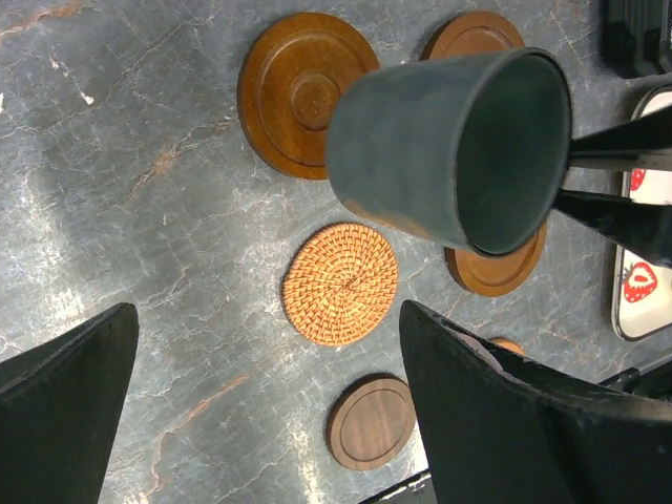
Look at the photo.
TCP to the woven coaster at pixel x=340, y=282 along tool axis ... 125 millimeters
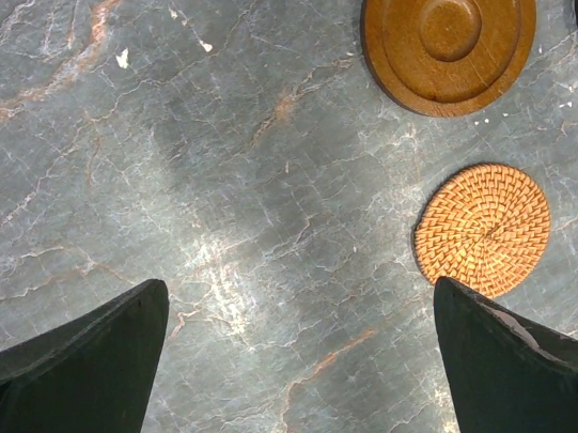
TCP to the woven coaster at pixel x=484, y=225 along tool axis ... 123 millimeters
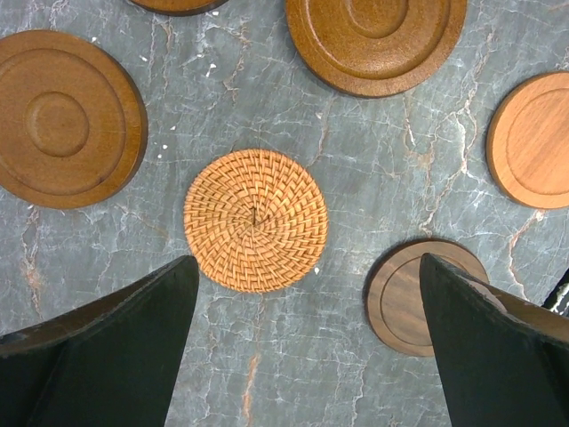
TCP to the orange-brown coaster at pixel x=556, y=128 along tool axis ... 122 millimeters
